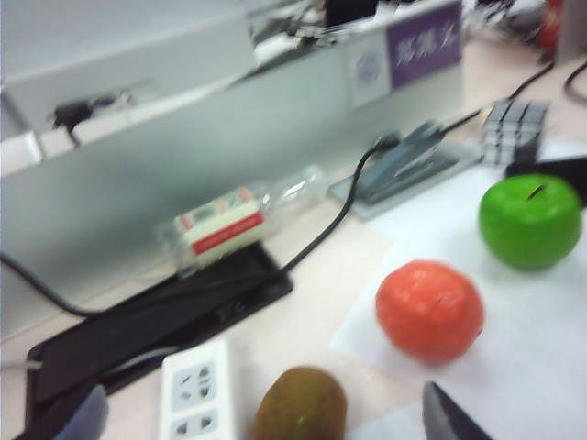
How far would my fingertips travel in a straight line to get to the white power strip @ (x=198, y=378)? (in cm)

About 24.8 cm.

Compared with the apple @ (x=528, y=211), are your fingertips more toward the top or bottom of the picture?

Bottom.

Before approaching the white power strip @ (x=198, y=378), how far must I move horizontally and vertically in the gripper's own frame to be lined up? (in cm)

7.1 cm to the left; 18.0 cm down.

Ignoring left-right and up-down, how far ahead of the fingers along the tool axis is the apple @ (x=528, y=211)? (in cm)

About 23.2 cm.

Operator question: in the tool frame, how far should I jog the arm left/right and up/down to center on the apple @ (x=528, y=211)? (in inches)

7.4 in to the right; 3.0 in down.

